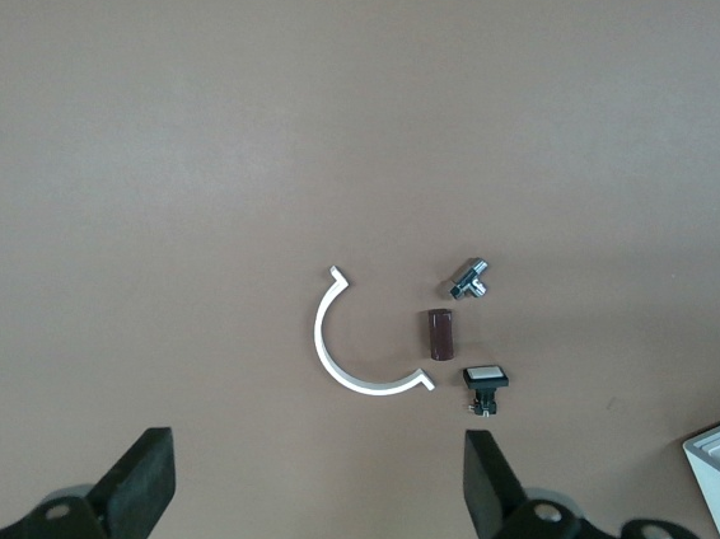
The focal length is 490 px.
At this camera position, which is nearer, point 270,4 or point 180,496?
point 270,4

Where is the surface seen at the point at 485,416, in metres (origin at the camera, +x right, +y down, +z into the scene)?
(0.166, 0.195, 0.657)

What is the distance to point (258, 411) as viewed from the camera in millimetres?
650

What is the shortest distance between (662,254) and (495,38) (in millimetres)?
345

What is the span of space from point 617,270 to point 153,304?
1.965 feet

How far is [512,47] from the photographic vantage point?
596 mm

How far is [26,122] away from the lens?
59.3cm

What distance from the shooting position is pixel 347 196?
0.615m

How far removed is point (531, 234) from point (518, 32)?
0.803ft

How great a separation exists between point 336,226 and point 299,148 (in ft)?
0.351

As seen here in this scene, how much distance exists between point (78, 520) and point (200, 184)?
550 mm

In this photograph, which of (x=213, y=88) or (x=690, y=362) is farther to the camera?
(x=690, y=362)

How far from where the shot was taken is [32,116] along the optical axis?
1.944 feet

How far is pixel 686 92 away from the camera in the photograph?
1.996 feet

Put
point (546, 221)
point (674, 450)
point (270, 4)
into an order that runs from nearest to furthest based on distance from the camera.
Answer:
point (270, 4) < point (546, 221) < point (674, 450)

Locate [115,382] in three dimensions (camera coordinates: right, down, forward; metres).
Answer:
(-0.324, 0.149, 0.641)

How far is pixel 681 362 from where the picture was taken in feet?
2.151

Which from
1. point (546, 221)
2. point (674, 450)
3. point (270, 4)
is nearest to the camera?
point (270, 4)

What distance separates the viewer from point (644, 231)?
63.1 cm

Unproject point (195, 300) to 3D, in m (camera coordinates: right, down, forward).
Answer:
(-0.212, 0.040, 0.629)

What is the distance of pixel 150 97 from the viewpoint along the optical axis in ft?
1.945

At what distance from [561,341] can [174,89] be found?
58.3cm

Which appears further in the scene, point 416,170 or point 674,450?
point 674,450
